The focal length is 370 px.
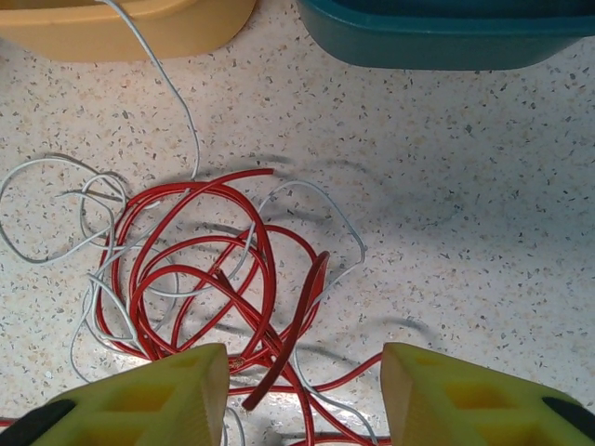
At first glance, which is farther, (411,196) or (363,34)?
(411,196)

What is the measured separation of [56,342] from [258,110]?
17.7 cm

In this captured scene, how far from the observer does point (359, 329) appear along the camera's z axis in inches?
7.72

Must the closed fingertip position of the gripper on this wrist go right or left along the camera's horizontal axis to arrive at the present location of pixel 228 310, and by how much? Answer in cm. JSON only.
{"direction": "left", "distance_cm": 4.0}

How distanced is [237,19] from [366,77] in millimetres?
72

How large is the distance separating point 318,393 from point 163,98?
0.602 feet

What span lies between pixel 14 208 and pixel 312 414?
0.683ft

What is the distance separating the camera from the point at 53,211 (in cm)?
20.9

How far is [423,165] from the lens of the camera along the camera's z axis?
0.634ft

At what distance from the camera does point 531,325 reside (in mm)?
189

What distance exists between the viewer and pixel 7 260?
0.211m

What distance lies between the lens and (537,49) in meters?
0.149

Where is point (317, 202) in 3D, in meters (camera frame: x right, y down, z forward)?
(0.010, -0.013, 0.197)

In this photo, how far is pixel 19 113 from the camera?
8.28 inches

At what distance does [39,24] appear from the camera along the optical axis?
0.142 meters

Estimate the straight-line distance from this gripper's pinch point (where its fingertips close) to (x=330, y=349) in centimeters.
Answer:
11.0

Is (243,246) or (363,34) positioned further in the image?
(243,246)

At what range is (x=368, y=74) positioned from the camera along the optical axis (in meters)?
0.195

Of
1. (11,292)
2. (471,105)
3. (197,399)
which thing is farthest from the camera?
(11,292)

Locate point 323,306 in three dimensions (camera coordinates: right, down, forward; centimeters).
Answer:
(1.4, 4.3, 19.8)

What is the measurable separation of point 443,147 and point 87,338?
0.741ft

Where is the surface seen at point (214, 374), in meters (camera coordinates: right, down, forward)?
(-0.019, 0.033, 0.081)

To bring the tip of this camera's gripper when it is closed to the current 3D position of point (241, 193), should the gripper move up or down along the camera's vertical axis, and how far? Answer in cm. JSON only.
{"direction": "up", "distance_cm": 5.1}

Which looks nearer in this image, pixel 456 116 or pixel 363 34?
pixel 363 34

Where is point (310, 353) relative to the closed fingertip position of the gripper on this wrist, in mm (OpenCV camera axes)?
(5, 35, 105)

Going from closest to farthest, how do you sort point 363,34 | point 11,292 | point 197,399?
point 197,399 < point 363,34 < point 11,292

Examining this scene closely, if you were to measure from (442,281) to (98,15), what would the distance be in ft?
0.645
